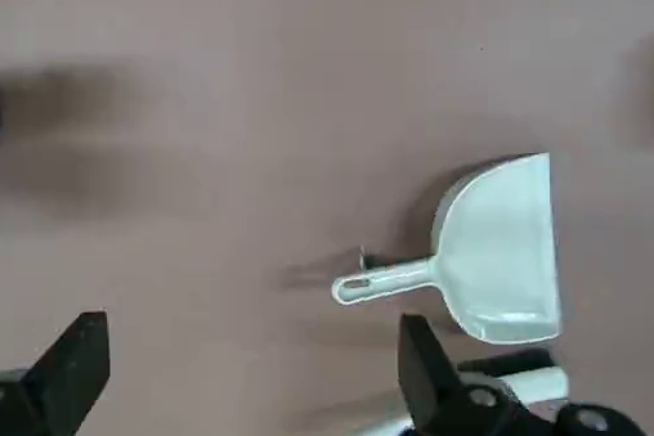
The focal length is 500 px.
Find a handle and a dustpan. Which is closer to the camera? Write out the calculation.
Handle: at (408, 275), depth ~ 57.3 cm
Dustpan: at (492, 265), depth ~ 63.2 cm
Comparison: 57.3 < 63.2
Closer to the camera: handle
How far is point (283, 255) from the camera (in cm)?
63.3
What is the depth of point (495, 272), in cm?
63.3
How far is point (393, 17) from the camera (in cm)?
60.2
